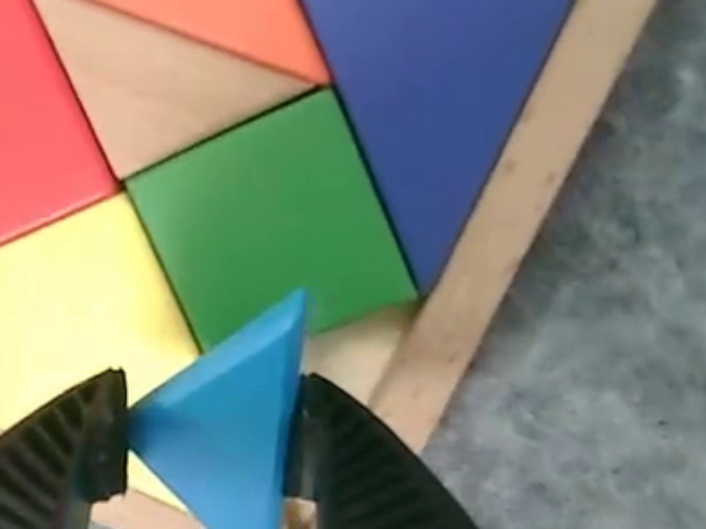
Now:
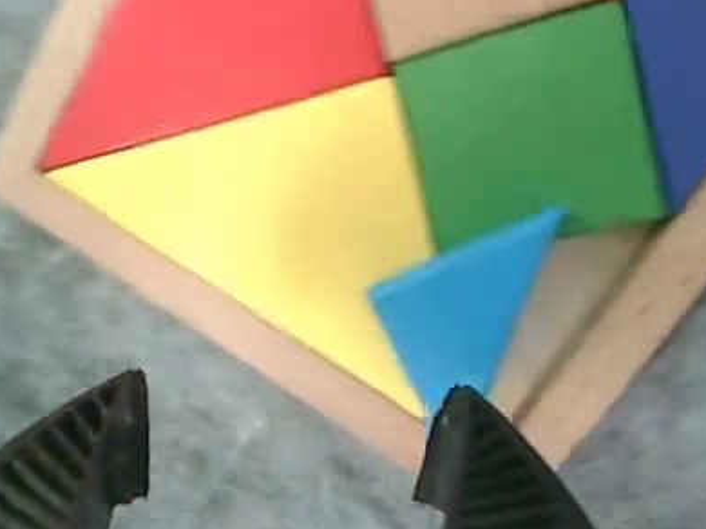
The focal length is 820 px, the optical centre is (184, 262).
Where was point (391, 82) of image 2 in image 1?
[127, 197]
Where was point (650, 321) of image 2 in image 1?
[419, 407]
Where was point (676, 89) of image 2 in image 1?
[399, 173]
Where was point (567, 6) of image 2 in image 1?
[282, 100]
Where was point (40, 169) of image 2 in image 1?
out of view
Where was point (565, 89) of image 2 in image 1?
[294, 186]
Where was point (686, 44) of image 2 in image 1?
[400, 126]
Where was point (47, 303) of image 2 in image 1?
out of view
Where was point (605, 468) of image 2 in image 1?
out of view
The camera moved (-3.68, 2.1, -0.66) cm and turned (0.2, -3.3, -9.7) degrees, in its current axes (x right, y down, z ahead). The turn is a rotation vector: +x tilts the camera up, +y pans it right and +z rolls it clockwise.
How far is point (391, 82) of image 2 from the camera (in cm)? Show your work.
Same point in image 1: (127, 197)
Lens distortion: small
With the camera's turn undone = (127, 197) rotated by (-0.2, 3.3, 9.7) degrees = (186, 195)
Parallax in x = 186 - 391 = -205 px
Pixels from centre = 186 - 184 = 2 px
Depth = (focal length * move right - pixels from centre * move ahead) / parallax = (820 * (-3.68) - 2 * (-0.66)) / (-205) = (-3017.6 - (-1.32)) / (-205) = -3016.28 / (-205) = 14.7 cm
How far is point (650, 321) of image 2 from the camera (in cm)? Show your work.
Same point in image 1: (419, 407)
Lens distortion: small
With the camera's turn undone = (419, 407) rotated by (-0.2, 3.3, 9.7) degrees = (442, 455)
Parallax in x = 442 - 650 = -208 px
Pixels from centre = 442 - 184 = 258 px
Depth = (focal length * move right - pixels from centre * move ahead) / parallax = (820 * (-3.68) - 258 * (-0.66)) / (-208) = (-3017.6 - (-170.28)) / (-208) = -2847.32 / (-208) = 13.7 cm
